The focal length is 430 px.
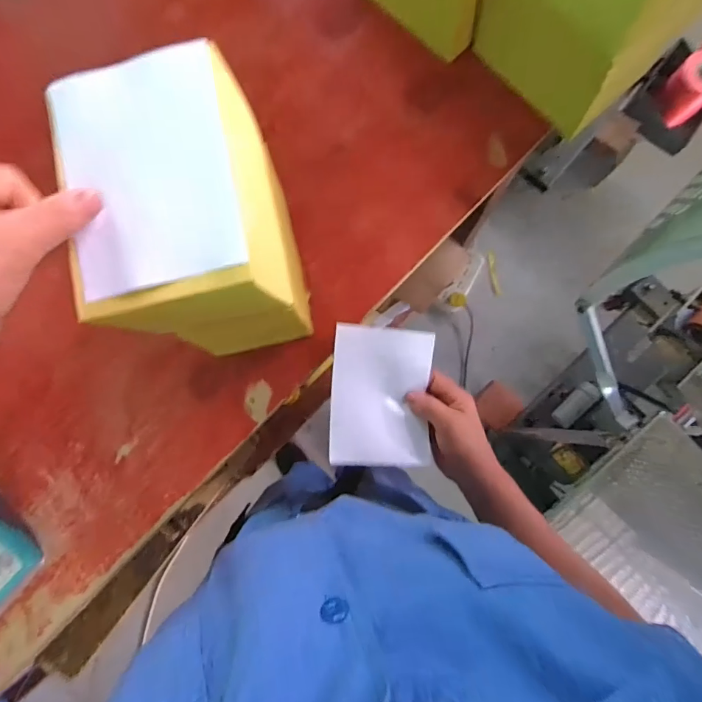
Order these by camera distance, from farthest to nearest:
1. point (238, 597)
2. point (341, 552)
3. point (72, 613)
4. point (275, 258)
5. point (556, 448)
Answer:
point (556, 448) → point (72, 613) → point (275, 258) → point (341, 552) → point (238, 597)

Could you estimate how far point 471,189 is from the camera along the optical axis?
496 millimetres

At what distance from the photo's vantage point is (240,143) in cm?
33.3

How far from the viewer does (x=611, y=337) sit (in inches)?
48.24

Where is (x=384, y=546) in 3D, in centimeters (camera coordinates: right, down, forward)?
(2.2, 12.8, 28.1)

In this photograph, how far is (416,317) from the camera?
1.328 metres

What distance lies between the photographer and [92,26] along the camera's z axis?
0.536 metres

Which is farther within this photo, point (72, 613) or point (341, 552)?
point (72, 613)

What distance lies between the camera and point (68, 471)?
48.8cm

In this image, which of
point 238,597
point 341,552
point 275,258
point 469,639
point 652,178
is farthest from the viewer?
point 652,178

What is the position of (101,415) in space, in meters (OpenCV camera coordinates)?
(-0.291, 0.075, 0.495)

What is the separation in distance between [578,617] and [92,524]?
486 millimetres

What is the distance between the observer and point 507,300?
1388mm

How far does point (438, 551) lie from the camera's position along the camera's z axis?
0.272 m

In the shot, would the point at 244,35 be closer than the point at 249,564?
No

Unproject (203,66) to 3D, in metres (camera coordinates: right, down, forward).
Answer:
(-0.097, -0.188, 0.284)

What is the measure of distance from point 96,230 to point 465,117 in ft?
1.329

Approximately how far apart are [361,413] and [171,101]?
326 millimetres

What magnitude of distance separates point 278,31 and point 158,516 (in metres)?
0.594

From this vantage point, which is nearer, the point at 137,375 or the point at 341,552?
the point at 341,552

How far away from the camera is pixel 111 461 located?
48.7 centimetres

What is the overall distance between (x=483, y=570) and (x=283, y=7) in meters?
0.638

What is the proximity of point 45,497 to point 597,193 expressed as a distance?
4.954 ft
